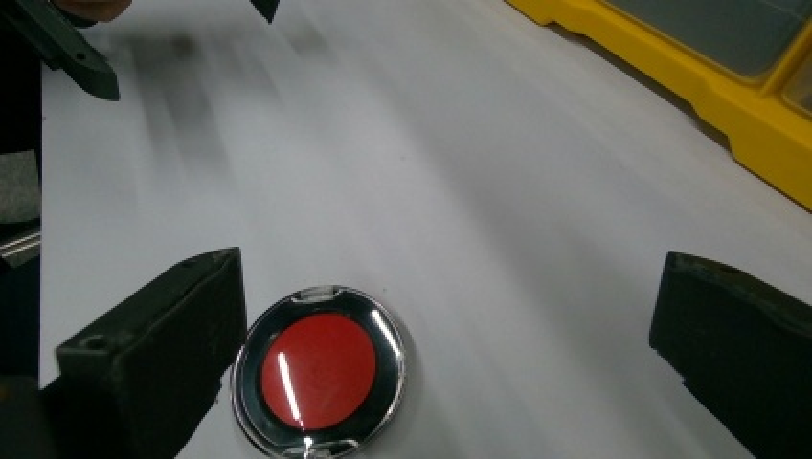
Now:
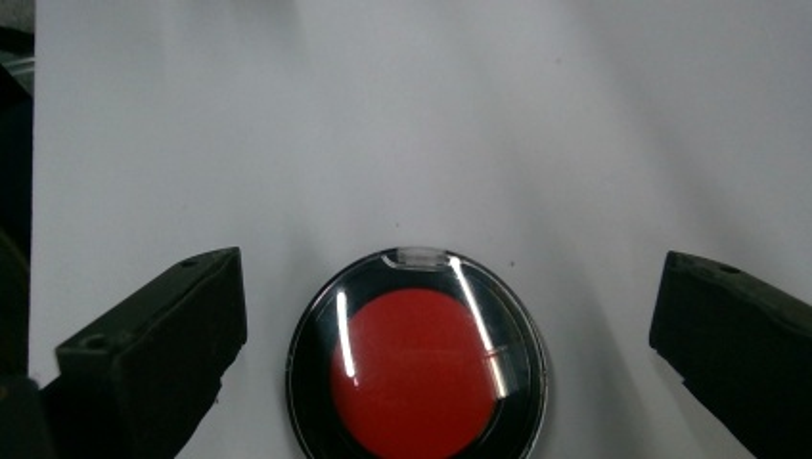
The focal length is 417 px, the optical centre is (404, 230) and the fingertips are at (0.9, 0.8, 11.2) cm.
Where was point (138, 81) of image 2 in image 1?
[118, 212]
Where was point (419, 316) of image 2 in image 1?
[320, 331]
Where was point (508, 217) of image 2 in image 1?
[377, 260]
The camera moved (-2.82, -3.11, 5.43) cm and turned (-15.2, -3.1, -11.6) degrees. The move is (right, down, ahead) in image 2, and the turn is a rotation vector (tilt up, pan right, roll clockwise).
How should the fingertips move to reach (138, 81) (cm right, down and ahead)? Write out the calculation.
Match in image 1: (118, 212)
Lens distortion: small, but the point shifts too little to triangulate reliably
Estimated depth ≈ 13.9 cm
Right of the camera = (x - centre x) · depth / focal length = (138 - 404) · 13.9 / 417 = -8.9 cm
Down from the camera = (y - centre y) · depth / focal length = (81 - 230) · 13.9 / 417 = -5.0 cm
From the fingertips = (right, down, depth) - fingertips = (-8.9, -5.0, 13.9) - (0.9, 0.8, 11.2) = (-9.8, -5.8, 2.7) cm
Between the fingers? no
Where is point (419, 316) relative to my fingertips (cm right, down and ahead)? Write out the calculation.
Match in image 1: (320, 331)
Lens distortion: small
Without the rotation = (320, 331) rotated by (15.2, 3.1, 11.6) degrees = (338, 203)
Parallax in y = 203 - 316 = -113 px
Pixels from centre = 203 - 230 = -27 px
Depth = (focal length · move down - pixels from centre · move ahead) / parallax = (417 · (-3.11) - (-27) · 5.43) / (-113) = (-1296.87 - (-146.61)) / (-113) = -1150.26 / (-113) = 10.2 cm
Right of the camera = (x - centre x) · depth / focal length = (419 - 404) · 10.2 / 417 = 0.4 cm
Down from the camera = (y - centre y) · depth / focal length = (316 - 230) · 10.2 / 417 = 2.1 cm
From the fingertips = (right, down, depth) - fingertips = (0.4, 2.1, 10.2) - (0.9, 0.8, 11.2) = (-0.5, 1.3, -1.0) cm
Between the fingers? yes
